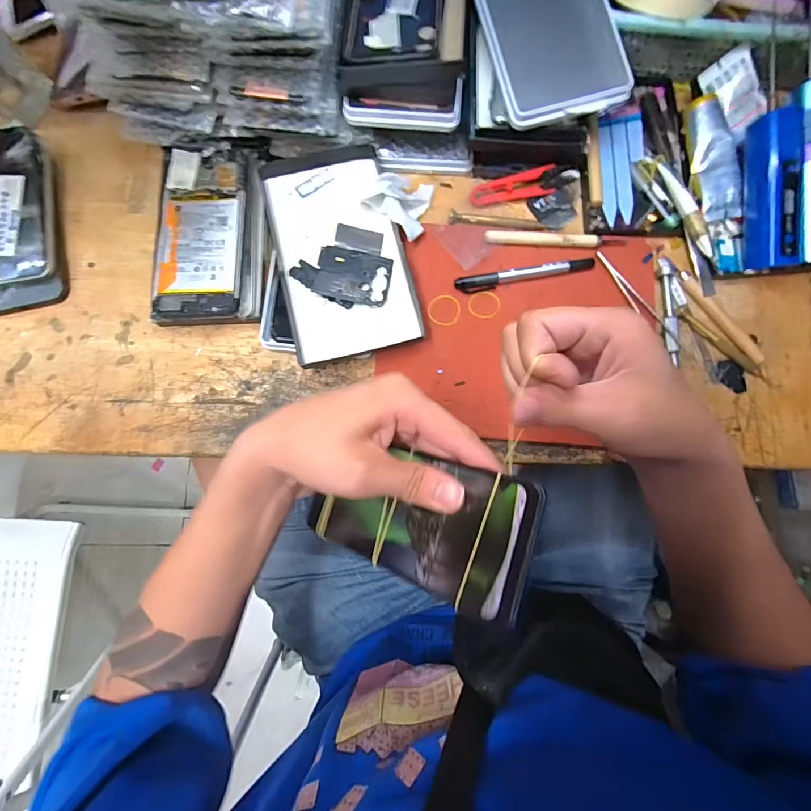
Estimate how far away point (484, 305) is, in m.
0.374
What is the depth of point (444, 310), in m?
0.372
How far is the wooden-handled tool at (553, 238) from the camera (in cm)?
38.7
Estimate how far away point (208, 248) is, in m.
0.366
